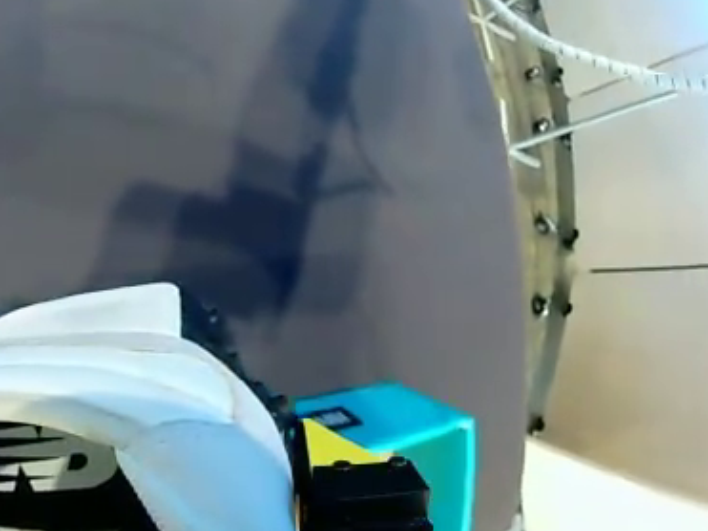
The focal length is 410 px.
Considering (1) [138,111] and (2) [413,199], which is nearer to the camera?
(1) [138,111]

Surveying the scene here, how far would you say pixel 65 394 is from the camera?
0.067m

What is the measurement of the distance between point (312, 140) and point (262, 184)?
75 millimetres

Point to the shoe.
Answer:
(50, 430)

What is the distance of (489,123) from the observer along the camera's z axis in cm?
53.0

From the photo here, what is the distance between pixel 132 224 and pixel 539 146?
179.5 centimetres

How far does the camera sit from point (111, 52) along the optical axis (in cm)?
33.0

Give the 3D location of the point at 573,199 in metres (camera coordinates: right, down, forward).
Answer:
(1.019, -0.292, 1.641)

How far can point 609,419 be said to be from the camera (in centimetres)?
123.4

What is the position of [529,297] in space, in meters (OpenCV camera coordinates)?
(0.749, 0.129, 1.595)

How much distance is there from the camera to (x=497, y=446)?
20.28 inches

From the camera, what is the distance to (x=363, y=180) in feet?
1.444

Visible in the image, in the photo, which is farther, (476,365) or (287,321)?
(476,365)

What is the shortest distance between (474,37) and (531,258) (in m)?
1.254

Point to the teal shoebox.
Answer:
[403, 442]

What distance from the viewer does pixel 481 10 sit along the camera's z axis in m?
1.595

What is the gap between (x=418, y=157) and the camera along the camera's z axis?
473mm

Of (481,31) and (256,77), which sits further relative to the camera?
(481,31)

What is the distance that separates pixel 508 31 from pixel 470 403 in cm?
188.6
